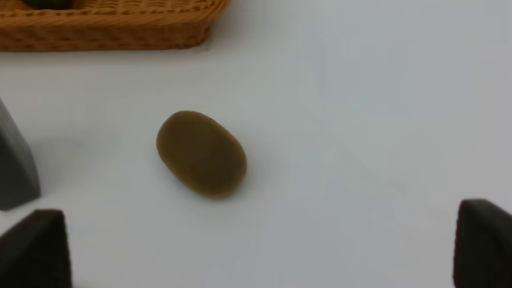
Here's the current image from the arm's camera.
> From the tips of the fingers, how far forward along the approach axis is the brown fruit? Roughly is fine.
Looks like 276 millimetres.
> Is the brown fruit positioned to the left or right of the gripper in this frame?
Left, I think.
